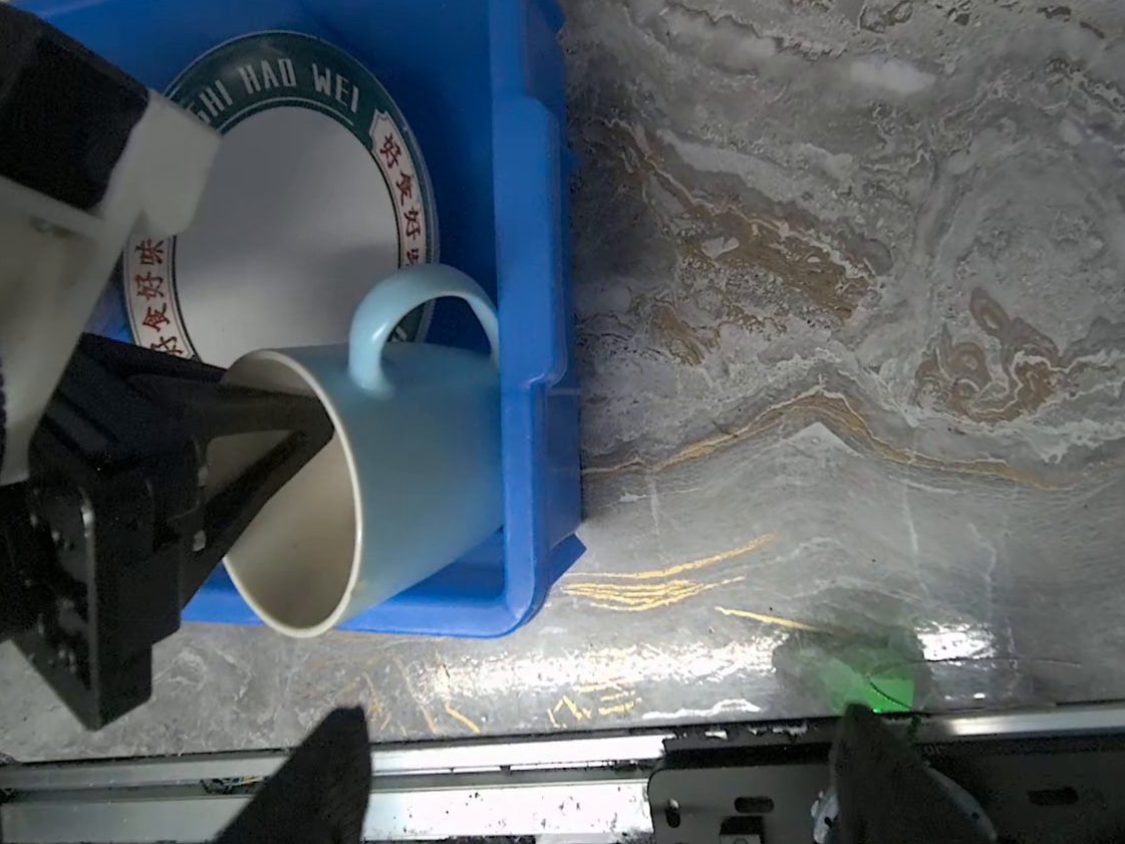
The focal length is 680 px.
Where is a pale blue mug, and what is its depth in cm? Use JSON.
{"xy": [400, 445], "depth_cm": 20.7}
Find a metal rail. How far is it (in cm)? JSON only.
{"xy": [514, 811], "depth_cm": 31.9}
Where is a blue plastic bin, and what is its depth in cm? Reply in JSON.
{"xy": [526, 194], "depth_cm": 22.5}
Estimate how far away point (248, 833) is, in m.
0.069
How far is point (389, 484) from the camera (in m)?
0.202
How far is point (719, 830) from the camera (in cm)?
28.0
